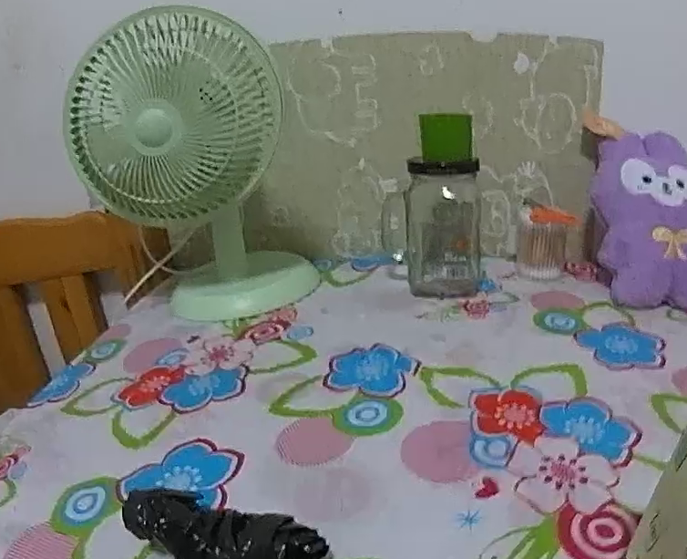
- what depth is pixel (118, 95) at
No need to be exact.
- 47 cm
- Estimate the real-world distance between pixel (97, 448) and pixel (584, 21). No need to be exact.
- 66 cm
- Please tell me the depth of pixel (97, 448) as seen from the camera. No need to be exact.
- 38 cm
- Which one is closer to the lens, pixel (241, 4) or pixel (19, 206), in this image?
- pixel (241, 4)
